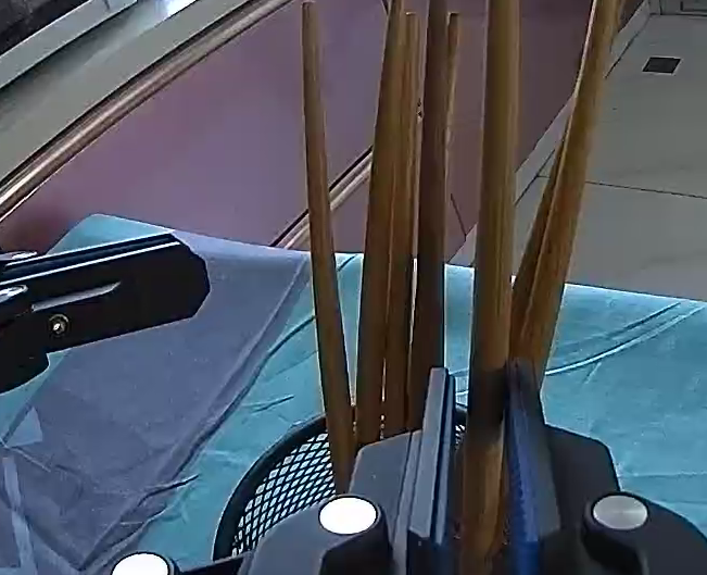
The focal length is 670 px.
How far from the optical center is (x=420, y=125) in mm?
160

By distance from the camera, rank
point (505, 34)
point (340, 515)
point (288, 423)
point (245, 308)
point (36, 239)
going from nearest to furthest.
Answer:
point (340, 515) < point (505, 34) < point (288, 423) < point (245, 308) < point (36, 239)

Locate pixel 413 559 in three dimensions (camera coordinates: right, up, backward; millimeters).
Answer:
(6, -31, -72)

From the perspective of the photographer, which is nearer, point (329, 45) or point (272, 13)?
point (272, 13)

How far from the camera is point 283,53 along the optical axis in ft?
2.927

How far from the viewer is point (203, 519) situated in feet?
0.965

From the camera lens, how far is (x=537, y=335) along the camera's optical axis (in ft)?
0.436

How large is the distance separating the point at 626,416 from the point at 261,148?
2.408 ft

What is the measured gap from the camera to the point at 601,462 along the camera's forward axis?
86mm

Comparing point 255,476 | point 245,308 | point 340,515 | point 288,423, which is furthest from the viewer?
point 245,308

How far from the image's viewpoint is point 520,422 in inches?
3.78

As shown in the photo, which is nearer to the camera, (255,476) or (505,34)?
(505,34)

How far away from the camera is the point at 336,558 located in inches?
2.79

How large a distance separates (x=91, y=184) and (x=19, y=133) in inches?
4.28

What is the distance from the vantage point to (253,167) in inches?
35.50

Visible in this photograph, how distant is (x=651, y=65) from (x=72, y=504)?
1974 mm

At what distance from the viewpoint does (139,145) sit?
75.8cm

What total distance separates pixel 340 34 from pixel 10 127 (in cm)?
52.7

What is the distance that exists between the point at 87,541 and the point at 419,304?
249mm

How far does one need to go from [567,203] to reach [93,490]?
0.304 metres

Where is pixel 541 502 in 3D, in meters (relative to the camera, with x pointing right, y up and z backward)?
(0.023, -0.027, -0.078)

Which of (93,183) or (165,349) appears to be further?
(93,183)

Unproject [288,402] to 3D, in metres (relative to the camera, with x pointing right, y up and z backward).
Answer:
(-0.033, -0.057, -0.327)
